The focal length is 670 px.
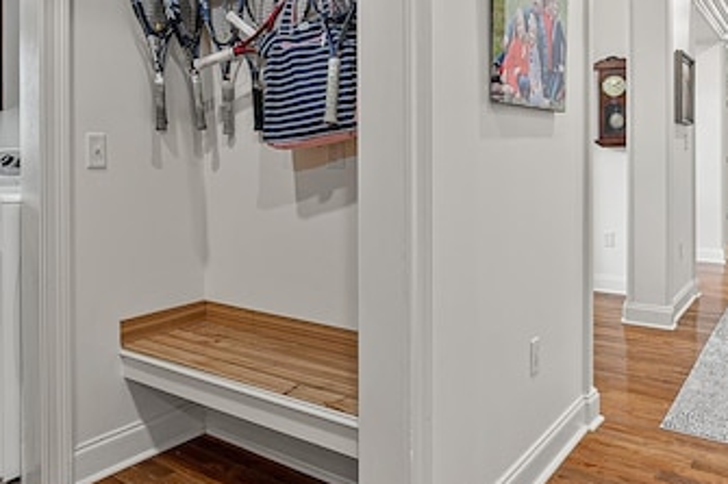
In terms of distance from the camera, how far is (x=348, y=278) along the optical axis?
2.34 metres

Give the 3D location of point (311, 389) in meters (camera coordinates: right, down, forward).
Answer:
(-0.15, 0.41, 1.95)

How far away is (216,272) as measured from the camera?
103 inches

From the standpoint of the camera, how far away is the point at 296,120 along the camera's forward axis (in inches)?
83.4

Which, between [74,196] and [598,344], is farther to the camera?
[598,344]

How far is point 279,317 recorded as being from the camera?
248 cm

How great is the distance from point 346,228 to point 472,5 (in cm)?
88

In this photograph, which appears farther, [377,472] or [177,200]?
[177,200]

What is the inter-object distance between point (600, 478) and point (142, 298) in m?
1.68

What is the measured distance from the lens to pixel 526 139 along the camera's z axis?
7.07ft

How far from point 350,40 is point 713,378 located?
261cm

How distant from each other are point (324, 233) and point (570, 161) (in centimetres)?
97

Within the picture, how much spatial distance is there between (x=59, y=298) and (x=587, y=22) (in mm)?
2177

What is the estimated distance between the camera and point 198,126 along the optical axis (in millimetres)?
2493

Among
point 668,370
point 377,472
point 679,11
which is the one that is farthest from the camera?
point 679,11

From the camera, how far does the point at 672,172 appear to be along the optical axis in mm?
4454

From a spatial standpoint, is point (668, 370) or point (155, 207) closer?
point (155, 207)

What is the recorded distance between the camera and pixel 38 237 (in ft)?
6.60

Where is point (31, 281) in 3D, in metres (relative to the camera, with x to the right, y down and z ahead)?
(-1.05, 0.12, 2.07)

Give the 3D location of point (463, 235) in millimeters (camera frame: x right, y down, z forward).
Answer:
(256, -24, 1794)

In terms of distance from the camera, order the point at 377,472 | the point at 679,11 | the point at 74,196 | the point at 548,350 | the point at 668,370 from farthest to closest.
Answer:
the point at 679,11, the point at 668,370, the point at 548,350, the point at 74,196, the point at 377,472

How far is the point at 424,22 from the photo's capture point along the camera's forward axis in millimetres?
1511

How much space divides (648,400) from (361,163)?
7.32 ft
